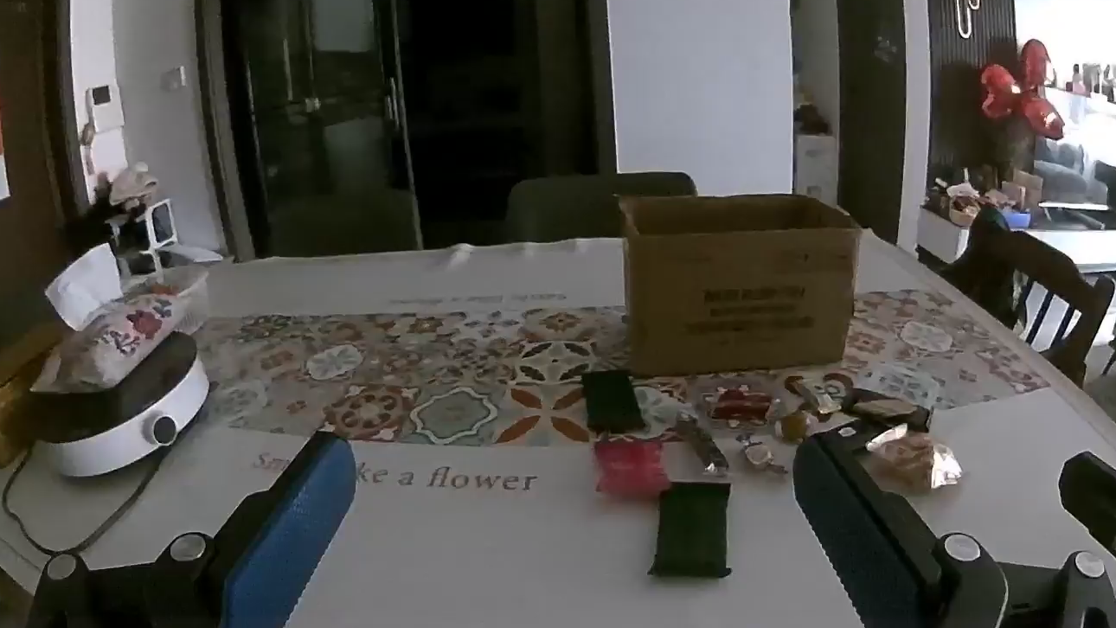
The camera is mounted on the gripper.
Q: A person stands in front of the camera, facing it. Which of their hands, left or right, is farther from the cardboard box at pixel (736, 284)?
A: right
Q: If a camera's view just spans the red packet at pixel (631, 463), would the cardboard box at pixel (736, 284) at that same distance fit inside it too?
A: no
